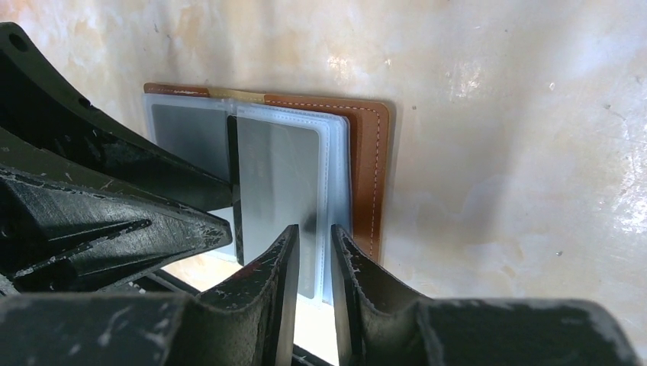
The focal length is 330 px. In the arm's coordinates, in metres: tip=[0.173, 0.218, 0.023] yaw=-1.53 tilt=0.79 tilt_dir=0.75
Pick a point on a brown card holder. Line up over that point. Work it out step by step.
Brown card holder: pixel (367, 114)
Where the gripper would land: (319, 228)
Error right in the picture ~ 0.019 m
Error up in the picture ~ 0.052 m
Picture right, in the arm's axes = (cos(yaw), sin(yaw)) = (cos(-1.53), sin(-1.53)) = (0.041, -0.999)
Picture up, in the arm's axes = (-sin(yaw), cos(yaw)) = (0.999, 0.041)
Move = error right * picture right + error up * picture up = 0.019 * (0.041, -0.999) + 0.052 * (0.999, 0.041) = (0.053, -0.017) m
New position = tip + move = (0.173, 0.218) + (0.053, -0.017) = (0.226, 0.201) m
Distance to move = sqrt(0.053**2 + (-0.017)**2) = 0.056 m
Lined up before the move (within 0.02 m)? 0.056 >= 0.02, so no
